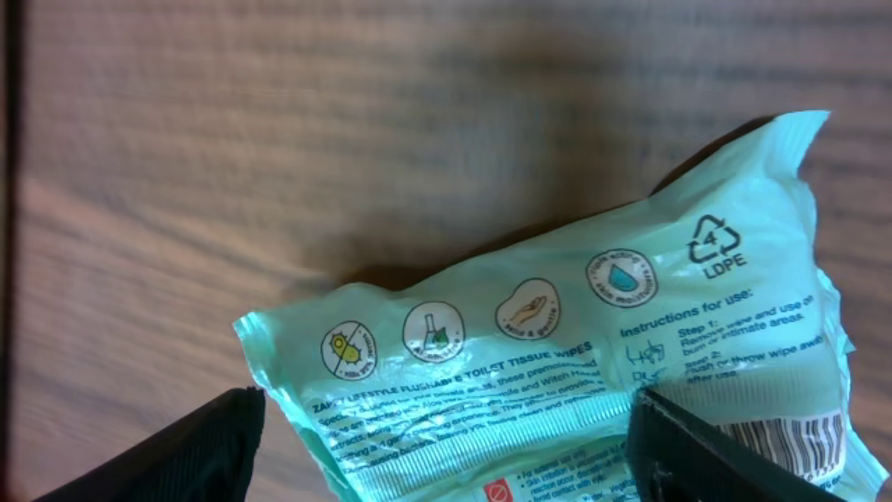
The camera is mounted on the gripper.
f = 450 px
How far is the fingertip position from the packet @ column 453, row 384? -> ~0.8 cm
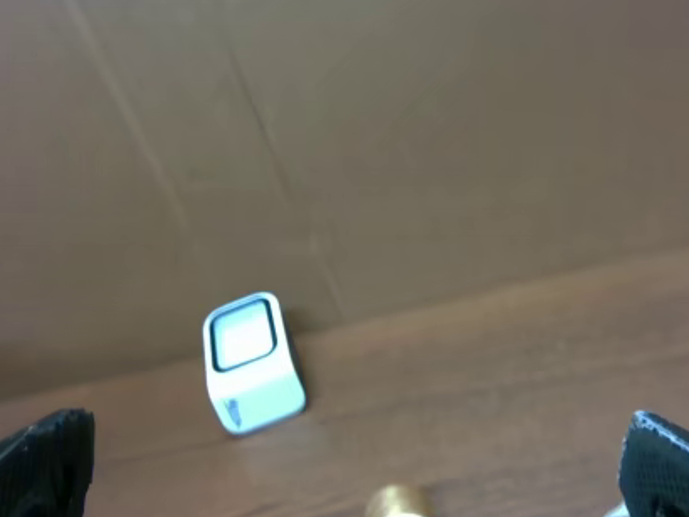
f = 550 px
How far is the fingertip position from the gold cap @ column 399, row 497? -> ~31.6 cm
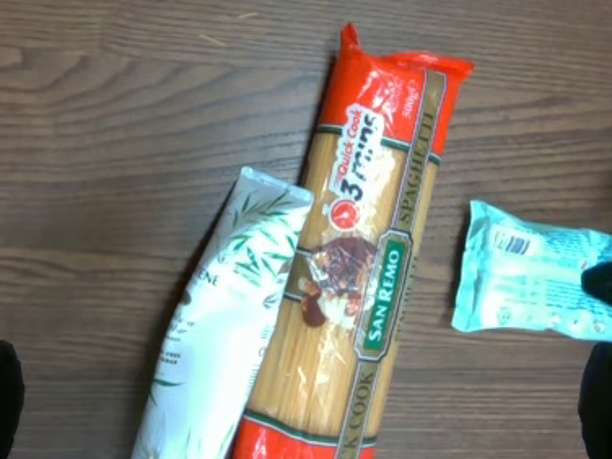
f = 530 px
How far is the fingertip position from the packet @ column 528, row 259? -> ~30.7 cm
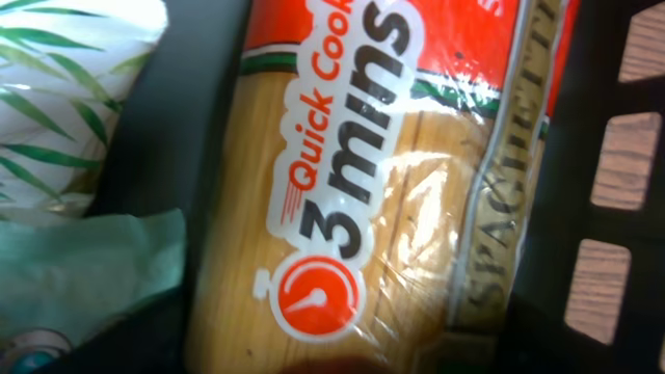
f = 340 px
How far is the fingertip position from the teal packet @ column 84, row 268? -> ~6.0 cm
